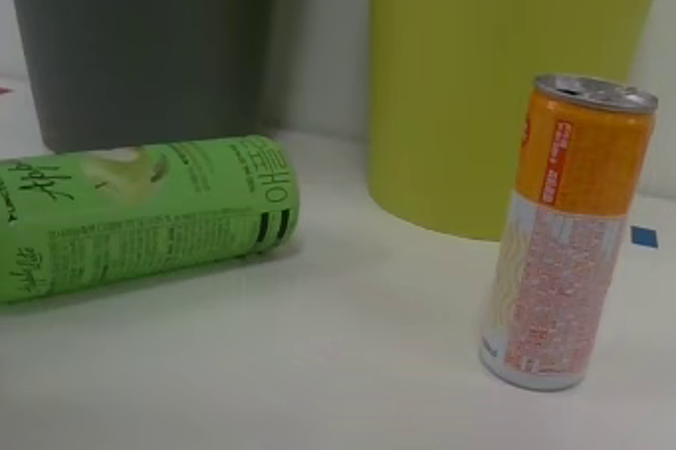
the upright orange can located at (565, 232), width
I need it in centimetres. 4.9
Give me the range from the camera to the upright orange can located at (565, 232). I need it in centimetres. 32.1
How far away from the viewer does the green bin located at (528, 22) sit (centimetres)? 43.6
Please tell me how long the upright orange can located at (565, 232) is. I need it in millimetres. 139
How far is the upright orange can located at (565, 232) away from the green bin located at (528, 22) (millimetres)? 177
